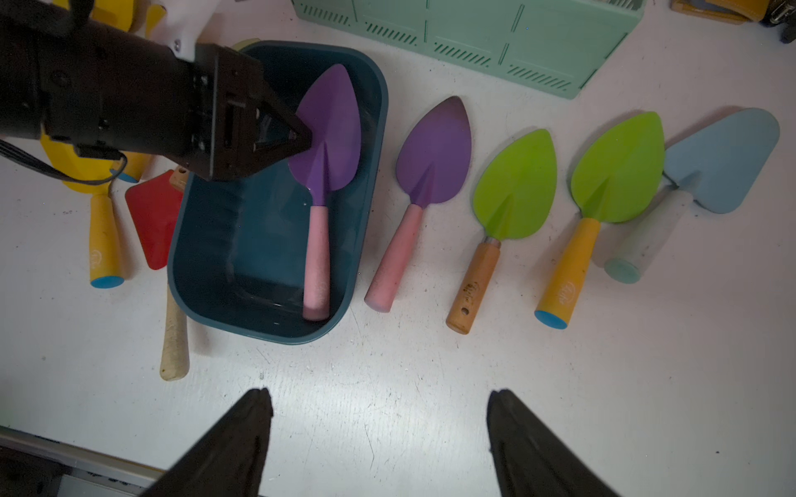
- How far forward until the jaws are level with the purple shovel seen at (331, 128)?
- 21.8 centimeters
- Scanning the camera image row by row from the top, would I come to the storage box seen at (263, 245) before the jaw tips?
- yes
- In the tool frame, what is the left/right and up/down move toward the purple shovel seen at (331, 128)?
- left by 5.3 centimeters and up by 6.4 centimeters
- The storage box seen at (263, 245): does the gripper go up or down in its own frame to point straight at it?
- down
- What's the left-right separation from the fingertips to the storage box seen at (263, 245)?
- left by 13.5 centimeters
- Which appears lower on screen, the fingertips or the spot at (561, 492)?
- the spot at (561, 492)
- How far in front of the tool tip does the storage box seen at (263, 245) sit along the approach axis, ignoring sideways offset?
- 21.0 centimeters
